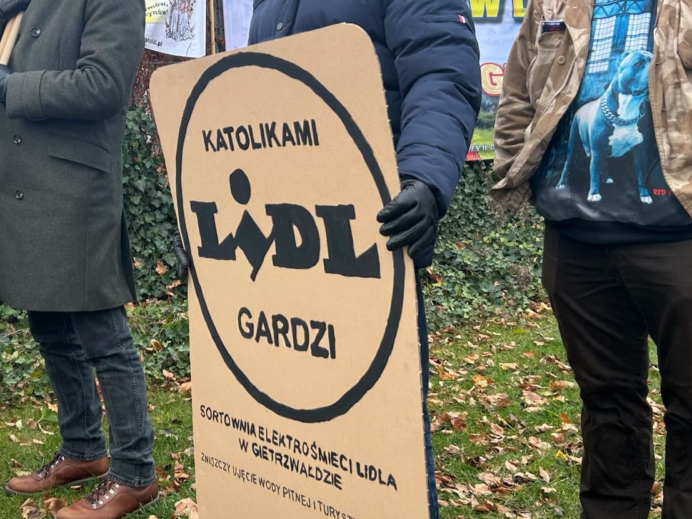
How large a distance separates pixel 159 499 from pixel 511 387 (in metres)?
2.75

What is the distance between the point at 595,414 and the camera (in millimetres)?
3155

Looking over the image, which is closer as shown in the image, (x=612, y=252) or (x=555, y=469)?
(x=612, y=252)

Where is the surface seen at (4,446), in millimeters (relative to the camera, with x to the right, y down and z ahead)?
(-1799, 988, 4697)

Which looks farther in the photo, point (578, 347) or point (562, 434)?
point (562, 434)

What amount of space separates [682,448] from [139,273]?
528cm

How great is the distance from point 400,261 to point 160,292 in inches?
216

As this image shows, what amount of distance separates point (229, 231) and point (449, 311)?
5270 mm

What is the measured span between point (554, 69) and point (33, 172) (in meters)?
1.99

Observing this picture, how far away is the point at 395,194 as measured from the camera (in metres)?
2.17

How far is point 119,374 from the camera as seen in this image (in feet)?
11.9

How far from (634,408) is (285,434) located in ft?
3.97

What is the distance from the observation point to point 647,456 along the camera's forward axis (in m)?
3.14

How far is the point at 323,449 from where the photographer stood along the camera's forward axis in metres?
2.49

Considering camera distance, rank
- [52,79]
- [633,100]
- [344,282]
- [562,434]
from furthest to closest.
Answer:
[562,434]
[52,79]
[633,100]
[344,282]

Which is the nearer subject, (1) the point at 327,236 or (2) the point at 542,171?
(1) the point at 327,236

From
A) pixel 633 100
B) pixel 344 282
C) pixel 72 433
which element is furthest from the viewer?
pixel 72 433

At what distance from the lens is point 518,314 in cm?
803

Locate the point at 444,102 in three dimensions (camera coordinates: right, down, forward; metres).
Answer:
(0.25, -0.41, 2.39)

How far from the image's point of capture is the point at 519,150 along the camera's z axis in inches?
125

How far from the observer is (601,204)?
283 centimetres

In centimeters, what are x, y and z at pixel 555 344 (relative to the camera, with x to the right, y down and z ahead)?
(153, 62, 699)

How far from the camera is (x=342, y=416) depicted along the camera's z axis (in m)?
2.41
